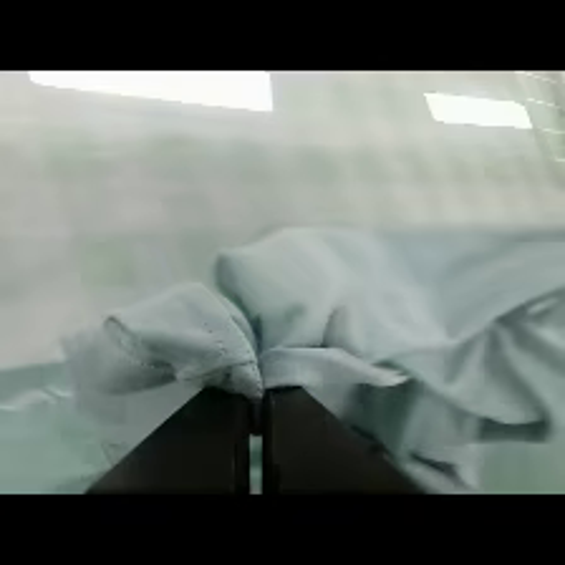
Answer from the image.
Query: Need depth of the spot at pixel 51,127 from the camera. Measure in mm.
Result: 413 mm
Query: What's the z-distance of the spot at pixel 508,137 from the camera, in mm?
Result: 797 mm
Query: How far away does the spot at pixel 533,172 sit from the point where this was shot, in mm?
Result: 803 mm
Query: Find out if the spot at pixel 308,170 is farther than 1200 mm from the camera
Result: No
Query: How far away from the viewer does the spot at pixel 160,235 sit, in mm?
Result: 432 mm
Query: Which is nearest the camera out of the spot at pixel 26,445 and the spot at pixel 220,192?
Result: The spot at pixel 26,445
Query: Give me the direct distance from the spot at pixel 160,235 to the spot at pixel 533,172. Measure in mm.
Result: 582 mm
